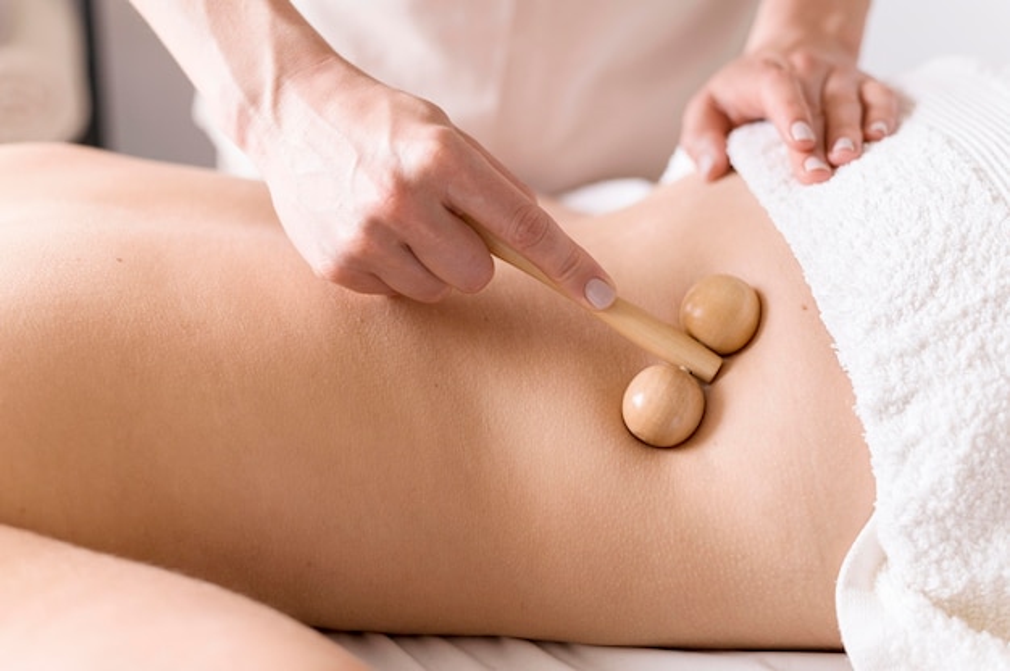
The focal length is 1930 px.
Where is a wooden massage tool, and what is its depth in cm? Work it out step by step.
Location: (680, 350)
Opposite edges: (467, 218), (715, 373)
Apparent size = √((715 - 467)² + (373 - 218)²) = 292 px
True size ≈ 13.0 cm
Depth = focal length · true size / apparent size = 1930 · 13.0 / 292 = 85.9 cm
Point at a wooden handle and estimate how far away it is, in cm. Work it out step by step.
Location: (626, 320)
Opposite edges: (468, 220), (717, 371)
Apparent size = √((717 - 468)² + (371 - 220)²) = 291 px
True size ≈ 13.0 cm
Depth = focal length · true size / apparent size = 1930 · 13.0 / 291 = 86.2 cm
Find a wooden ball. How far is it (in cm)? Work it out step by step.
Location: (663, 405)
Opposite edges: (636, 436), (689, 373)
Apparent size = √((689 - 636)² + (436 - 373)²) = 82 px
True size ≈ 3.6 cm
Depth = focal length · true size / apparent size = 1930 · 3.6 / 82 = 84.7 cm
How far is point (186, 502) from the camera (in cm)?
82.5
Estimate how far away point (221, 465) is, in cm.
82.6
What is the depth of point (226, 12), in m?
0.928
